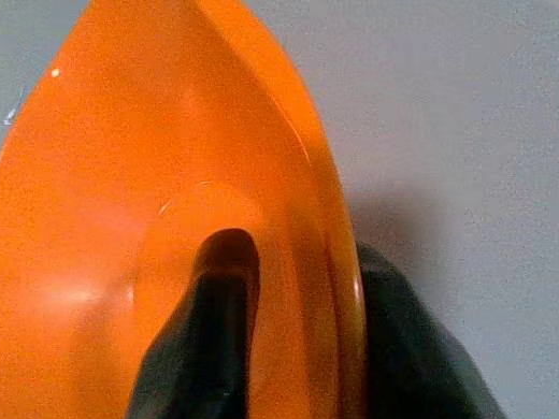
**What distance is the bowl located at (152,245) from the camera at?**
About 178 mm.

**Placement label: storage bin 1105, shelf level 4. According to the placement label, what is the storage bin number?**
Bin 1105

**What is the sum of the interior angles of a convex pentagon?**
The interior angles of a convex pentagon sum to 540 degrees.

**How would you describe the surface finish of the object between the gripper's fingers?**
It has a smooth, glossy finish with bright highlights.

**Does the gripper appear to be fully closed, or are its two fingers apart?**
The fingers are apart.

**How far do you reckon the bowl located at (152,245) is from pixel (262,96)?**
Somewhere around 121 mm.

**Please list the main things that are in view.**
An orange curved object, dark gripper fingers and a grey surface.

